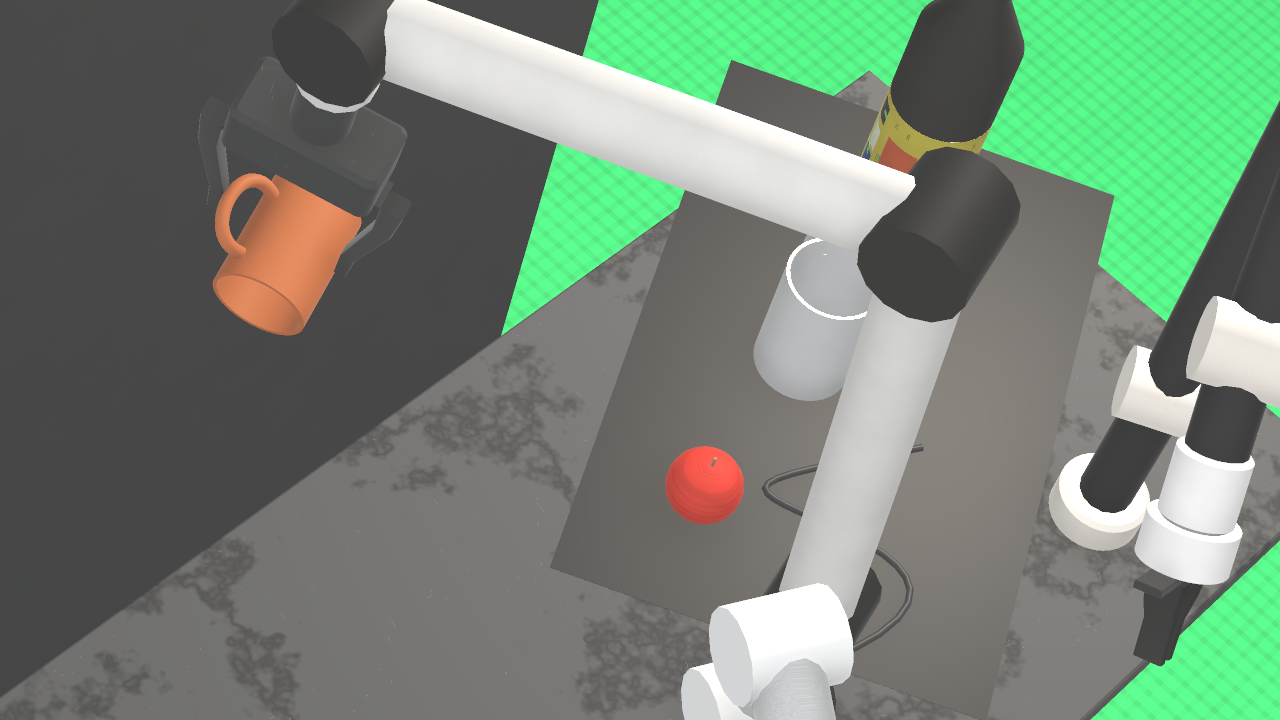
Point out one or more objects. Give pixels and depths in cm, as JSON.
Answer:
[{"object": "mug", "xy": [279, 253], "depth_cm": 226.1}]

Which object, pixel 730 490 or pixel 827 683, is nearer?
pixel 827 683

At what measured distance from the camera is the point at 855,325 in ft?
8.205

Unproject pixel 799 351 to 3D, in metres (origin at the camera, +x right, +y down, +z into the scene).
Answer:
(0.125, -0.007, 2.530)

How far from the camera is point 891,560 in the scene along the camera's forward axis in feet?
8.196

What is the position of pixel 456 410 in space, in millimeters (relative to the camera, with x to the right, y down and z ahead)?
(-143, 39, 2503)

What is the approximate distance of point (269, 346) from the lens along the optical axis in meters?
3.012

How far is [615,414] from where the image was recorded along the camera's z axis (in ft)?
8.305

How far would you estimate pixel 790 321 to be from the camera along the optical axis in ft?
8.249

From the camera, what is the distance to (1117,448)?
2.474m

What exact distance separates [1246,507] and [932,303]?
0.758m

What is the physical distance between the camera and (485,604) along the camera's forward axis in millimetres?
2406

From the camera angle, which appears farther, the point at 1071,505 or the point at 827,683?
the point at 1071,505

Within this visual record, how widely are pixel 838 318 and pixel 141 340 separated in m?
0.658

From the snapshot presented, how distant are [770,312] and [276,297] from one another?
0.430m

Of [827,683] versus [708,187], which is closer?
[708,187]

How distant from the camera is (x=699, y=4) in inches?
160.91

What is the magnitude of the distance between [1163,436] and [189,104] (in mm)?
807
